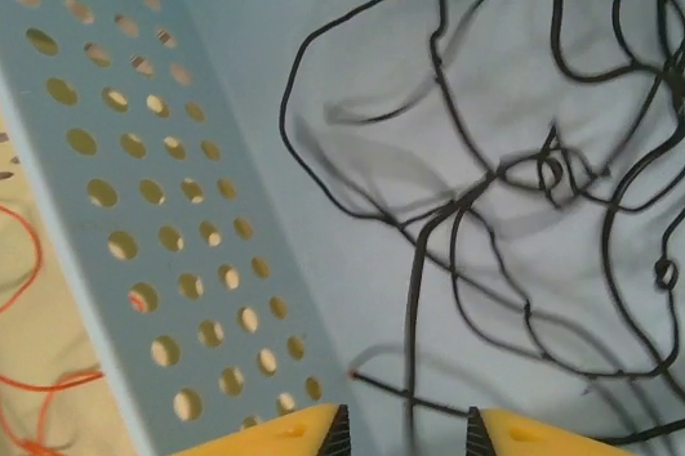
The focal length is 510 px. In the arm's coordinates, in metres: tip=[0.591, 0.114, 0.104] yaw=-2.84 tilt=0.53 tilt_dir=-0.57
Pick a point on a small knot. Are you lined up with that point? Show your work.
Small knot: pixel (666, 269)
Going straight down, the gripper lands at: (495, 331)
Error right in the picture ≈ 0.050 m
Error up in the picture ≈ 0.023 m
Picture right, in the arm's axes = (cos(yaw), sin(yaw)) = (cos(-2.84), sin(-2.84)) = (-0.955, -0.297)
Picture up, in the arm's axes = (-sin(yaw), cos(yaw)) = (0.297, -0.955)
Move = error right * picture right + error up * picture up = 0.050 * (-0.955, -0.297) + 0.023 * (0.297, -0.955) = (-0.041, -0.037) m
Goal = tip + move = (0.591, 0.114) + (-0.041, -0.037) = (0.550, 0.077) m
Length of the move = sqrt((-0.041)^2 + (-0.037)^2) = 0.055 m
Lined up (within 0.02 m)? 0.055 >= 0.02, so no
